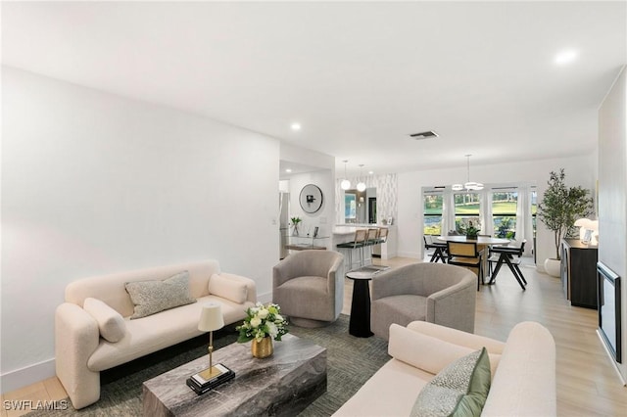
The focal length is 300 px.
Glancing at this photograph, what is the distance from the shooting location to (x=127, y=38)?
197cm

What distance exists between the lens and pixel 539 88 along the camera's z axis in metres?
2.75

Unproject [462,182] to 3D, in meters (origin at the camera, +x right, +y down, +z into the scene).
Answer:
(3.75, -0.65, 7.47)

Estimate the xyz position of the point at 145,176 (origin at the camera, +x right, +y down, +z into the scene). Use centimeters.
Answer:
(-175, -33, 310)

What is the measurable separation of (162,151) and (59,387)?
2250 mm

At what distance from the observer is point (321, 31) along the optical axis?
190 cm

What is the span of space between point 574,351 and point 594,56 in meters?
2.65

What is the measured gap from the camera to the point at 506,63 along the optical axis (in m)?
2.29

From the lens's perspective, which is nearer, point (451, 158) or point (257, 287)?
point (257, 287)

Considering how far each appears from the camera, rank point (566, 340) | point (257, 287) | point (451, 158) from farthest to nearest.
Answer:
point (451, 158), point (257, 287), point (566, 340)

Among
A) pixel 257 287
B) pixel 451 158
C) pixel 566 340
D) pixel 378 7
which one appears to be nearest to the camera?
pixel 378 7

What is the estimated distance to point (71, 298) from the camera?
8.28ft

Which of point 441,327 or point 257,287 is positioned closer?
point 441,327

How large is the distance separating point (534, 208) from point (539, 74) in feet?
26.9

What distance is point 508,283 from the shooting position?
218 inches

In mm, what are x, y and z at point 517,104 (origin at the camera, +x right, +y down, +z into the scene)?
(2154, -1100, 3139)

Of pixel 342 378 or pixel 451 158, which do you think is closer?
pixel 342 378

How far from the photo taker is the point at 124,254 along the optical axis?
116 inches

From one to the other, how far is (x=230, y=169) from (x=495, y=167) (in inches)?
245

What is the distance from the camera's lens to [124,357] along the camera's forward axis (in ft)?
7.23

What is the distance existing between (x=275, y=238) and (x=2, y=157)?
3.06 metres

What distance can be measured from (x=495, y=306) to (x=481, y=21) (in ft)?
12.6

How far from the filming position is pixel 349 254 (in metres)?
6.62
